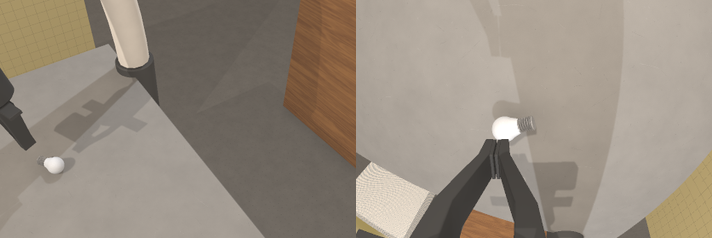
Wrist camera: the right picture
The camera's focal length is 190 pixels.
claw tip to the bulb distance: 0.061 m.
